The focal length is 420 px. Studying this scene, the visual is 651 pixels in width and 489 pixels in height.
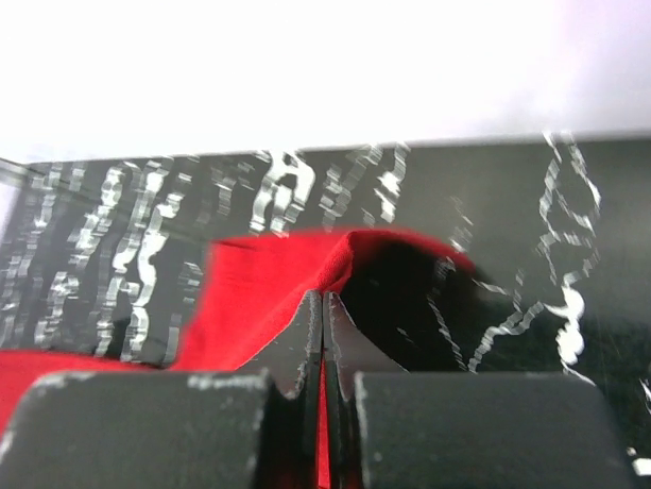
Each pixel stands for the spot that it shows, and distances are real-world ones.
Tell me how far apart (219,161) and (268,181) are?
0.063 m

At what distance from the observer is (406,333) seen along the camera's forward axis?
0.206 meters

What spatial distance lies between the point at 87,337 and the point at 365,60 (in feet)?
1.145

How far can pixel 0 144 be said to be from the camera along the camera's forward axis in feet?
1.714

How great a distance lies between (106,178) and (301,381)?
17.26 inches

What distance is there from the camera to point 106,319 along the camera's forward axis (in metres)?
0.366

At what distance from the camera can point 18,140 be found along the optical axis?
1.568ft

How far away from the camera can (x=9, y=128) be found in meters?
0.434

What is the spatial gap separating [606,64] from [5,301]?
24.66 inches

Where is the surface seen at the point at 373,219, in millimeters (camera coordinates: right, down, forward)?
(27, -14, 234)

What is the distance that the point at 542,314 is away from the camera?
0.174 m

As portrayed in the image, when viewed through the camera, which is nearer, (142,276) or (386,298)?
(386,298)

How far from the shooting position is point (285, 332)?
10.6 cm

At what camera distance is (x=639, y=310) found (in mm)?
155

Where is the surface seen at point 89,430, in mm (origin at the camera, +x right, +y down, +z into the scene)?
(-18, 14, 32)

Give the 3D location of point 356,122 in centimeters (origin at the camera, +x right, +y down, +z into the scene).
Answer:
(1.7, -6.7, 23.0)

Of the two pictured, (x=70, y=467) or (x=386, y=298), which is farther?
(x=386, y=298)

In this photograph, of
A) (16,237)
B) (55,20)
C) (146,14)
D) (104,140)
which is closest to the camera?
(146,14)

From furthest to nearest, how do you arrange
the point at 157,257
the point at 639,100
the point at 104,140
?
the point at 104,140 → the point at 157,257 → the point at 639,100

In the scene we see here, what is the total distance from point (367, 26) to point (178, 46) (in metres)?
0.099

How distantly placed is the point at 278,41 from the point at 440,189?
0.105 m

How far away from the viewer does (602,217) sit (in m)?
0.170

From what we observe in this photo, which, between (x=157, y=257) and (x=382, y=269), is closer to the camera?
(x=382, y=269)
